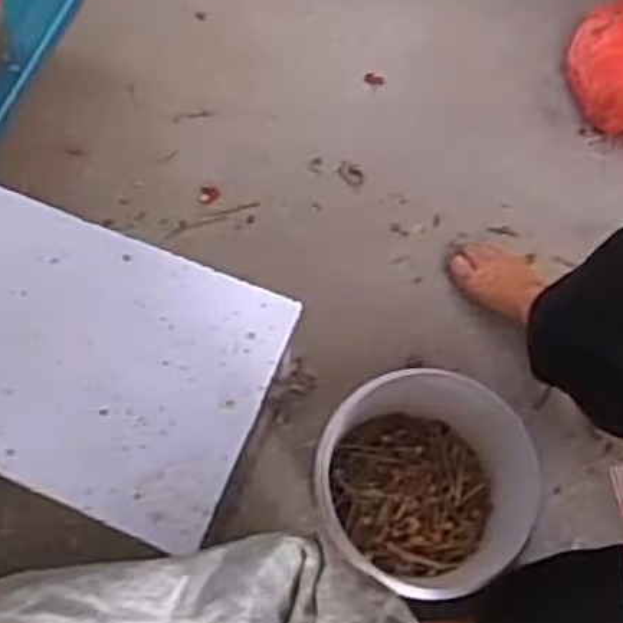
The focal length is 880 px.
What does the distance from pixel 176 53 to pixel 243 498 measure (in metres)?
0.730

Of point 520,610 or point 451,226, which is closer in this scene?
point 520,610

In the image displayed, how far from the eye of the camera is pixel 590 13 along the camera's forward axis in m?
1.448

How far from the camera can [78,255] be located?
854 millimetres

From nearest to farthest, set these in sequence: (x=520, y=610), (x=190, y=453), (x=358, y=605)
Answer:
1. (x=358, y=605)
2. (x=190, y=453)
3. (x=520, y=610)

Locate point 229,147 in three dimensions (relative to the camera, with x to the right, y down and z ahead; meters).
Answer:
(-0.131, -0.261, 1.384)

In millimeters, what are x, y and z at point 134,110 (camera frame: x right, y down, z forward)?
(-287, -326, 1398)

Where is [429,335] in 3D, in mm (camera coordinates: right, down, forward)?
(169, 34, 1294)

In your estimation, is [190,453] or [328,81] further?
[328,81]

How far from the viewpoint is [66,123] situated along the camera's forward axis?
1.372 m

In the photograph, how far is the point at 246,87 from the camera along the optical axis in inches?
56.27

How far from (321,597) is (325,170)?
890 millimetres

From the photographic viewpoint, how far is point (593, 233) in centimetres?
135.5

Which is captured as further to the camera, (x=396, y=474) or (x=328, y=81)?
(x=328, y=81)

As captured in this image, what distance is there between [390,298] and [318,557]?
2.459 ft

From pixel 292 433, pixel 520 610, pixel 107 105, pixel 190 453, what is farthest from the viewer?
pixel 107 105

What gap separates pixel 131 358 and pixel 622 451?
28.71 inches

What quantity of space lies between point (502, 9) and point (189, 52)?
536 mm

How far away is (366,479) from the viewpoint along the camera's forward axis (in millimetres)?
1157

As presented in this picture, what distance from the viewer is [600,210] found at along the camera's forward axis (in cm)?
136.7

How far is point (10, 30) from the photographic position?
3.225ft

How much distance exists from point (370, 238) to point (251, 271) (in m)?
0.187

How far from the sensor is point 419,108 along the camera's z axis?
1.421 m
